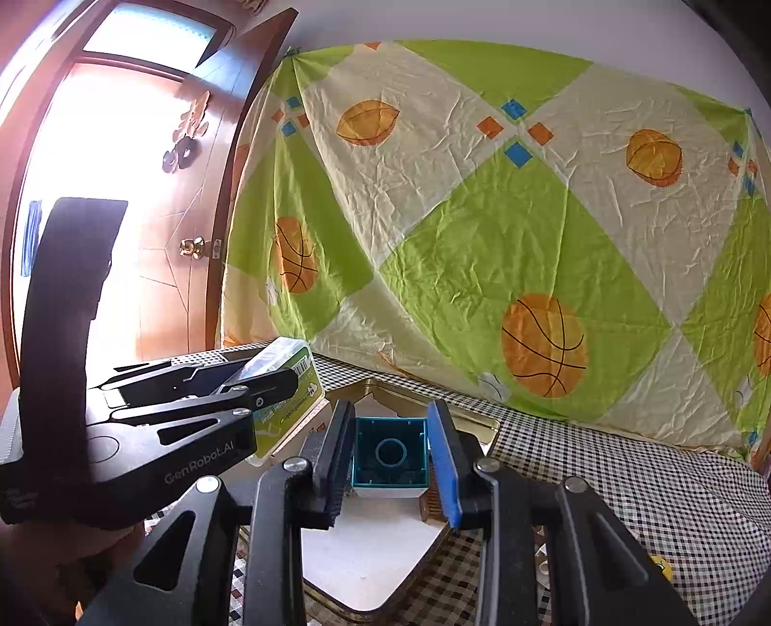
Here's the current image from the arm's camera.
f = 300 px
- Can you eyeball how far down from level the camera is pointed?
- 8°
